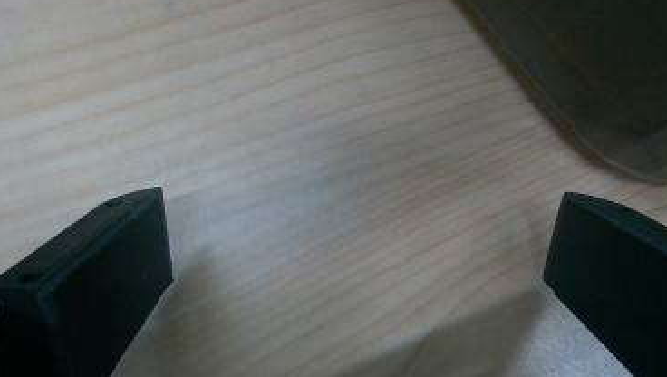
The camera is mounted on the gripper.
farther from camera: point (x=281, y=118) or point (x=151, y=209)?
Point (x=281, y=118).
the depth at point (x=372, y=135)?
120 mm.
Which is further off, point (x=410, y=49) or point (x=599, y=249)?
Point (x=410, y=49).
